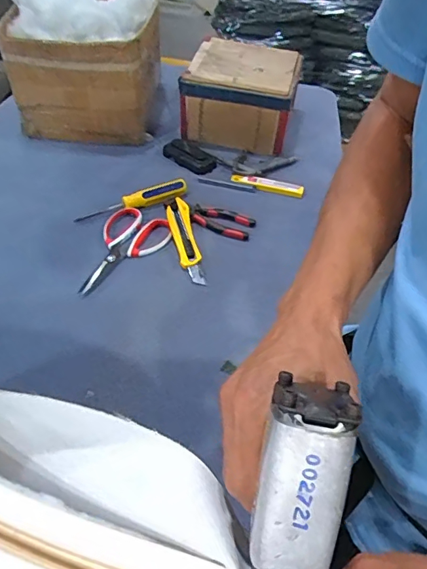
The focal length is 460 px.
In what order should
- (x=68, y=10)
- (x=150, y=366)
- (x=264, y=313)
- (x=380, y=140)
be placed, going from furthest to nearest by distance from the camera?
1. (x=68, y=10)
2. (x=264, y=313)
3. (x=150, y=366)
4. (x=380, y=140)

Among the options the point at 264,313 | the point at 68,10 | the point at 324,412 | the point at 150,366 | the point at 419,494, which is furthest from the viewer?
the point at 68,10

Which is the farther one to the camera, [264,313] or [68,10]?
[68,10]

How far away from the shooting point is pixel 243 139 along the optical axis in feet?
2.895

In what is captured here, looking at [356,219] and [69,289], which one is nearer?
[356,219]

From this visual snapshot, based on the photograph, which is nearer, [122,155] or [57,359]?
[57,359]

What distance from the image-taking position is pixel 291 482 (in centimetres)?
21.9

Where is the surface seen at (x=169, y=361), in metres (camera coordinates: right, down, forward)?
(-0.055, 0.098, 0.587)

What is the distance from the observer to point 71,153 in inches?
35.84

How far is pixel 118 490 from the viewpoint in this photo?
296 millimetres

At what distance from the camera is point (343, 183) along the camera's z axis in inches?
14.32

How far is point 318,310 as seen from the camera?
0.997ft

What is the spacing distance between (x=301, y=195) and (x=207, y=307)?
32.0 cm

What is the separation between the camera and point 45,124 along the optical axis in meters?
0.902

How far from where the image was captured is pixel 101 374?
571 mm

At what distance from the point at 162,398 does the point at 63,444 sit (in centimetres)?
24.7

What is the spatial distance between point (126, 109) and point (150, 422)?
0.628 meters

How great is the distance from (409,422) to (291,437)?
0.469 feet

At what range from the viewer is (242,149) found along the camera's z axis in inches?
35.32

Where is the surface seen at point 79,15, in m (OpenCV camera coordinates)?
(-0.240, -0.483, 0.815)

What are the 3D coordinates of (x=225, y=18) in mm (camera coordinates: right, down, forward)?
(52, -1128, 1907)

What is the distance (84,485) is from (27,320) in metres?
0.378
